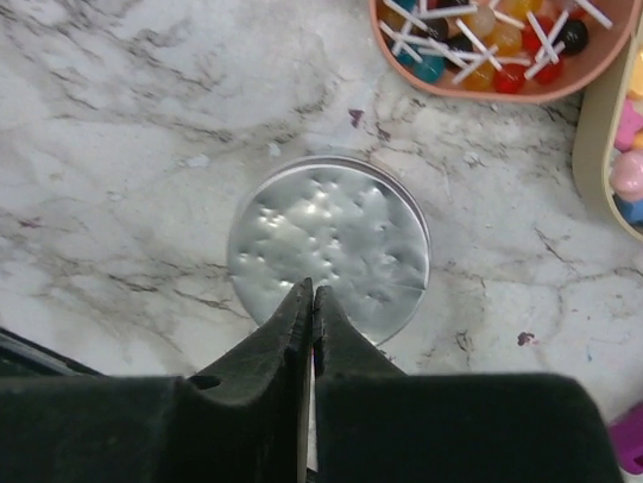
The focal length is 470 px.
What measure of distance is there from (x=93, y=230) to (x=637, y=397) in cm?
32.6

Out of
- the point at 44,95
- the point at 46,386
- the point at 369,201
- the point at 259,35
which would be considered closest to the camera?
the point at 46,386

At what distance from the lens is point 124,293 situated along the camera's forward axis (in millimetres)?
281

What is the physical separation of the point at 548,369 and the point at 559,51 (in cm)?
16.9

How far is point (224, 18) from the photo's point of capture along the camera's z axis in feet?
0.757

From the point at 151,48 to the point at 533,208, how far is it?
0.213m

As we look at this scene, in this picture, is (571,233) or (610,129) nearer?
(610,129)

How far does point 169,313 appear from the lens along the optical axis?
28.1 centimetres

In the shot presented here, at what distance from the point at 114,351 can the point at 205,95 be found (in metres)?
0.168

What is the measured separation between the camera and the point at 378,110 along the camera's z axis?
0.234m

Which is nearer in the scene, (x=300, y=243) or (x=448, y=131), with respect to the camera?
(x=300, y=243)

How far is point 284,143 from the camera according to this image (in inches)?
9.61

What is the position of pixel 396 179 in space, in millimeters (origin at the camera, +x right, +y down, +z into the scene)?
(39, -32, 241)

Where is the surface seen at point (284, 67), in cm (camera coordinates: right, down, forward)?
(-1.8, -8.8, 23.3)

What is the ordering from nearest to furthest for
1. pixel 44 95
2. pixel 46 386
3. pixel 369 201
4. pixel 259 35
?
1. pixel 46 386
2. pixel 369 201
3. pixel 259 35
4. pixel 44 95

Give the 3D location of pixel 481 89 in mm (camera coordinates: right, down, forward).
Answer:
(73, -69, 209)

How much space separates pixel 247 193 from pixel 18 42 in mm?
145

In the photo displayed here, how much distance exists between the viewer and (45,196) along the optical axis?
0.270m

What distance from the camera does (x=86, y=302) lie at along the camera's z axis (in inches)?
11.27

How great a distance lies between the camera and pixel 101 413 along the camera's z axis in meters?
0.033

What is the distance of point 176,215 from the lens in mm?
263

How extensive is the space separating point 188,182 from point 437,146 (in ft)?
0.442

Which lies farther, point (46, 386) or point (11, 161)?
point (11, 161)
